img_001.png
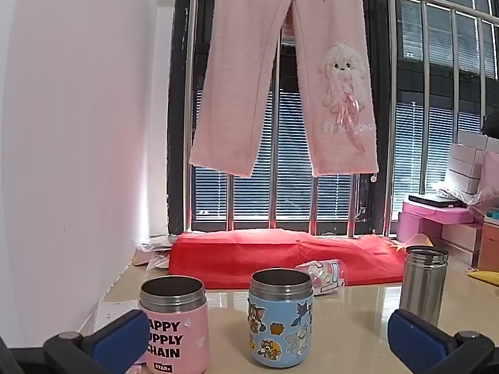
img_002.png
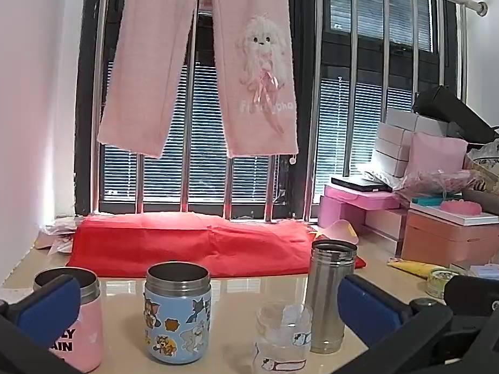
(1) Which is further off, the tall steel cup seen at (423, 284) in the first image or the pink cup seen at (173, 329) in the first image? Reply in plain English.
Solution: It's the tall steel cup.
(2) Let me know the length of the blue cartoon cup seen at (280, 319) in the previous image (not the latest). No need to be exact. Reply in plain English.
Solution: I'd say 13 centimeters.
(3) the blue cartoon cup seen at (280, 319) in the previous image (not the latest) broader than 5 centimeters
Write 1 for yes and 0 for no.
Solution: 1
